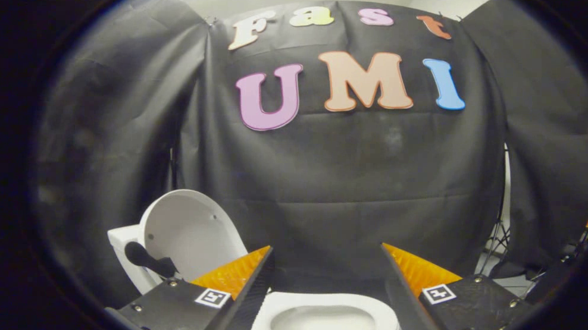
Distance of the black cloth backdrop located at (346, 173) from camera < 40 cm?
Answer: no
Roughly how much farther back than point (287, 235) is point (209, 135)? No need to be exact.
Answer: approx. 12 cm
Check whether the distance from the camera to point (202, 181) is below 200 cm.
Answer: yes
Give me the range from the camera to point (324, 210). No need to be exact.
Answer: approx. 74 cm
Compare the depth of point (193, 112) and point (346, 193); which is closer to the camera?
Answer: point (346, 193)
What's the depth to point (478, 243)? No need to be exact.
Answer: approx. 54 cm
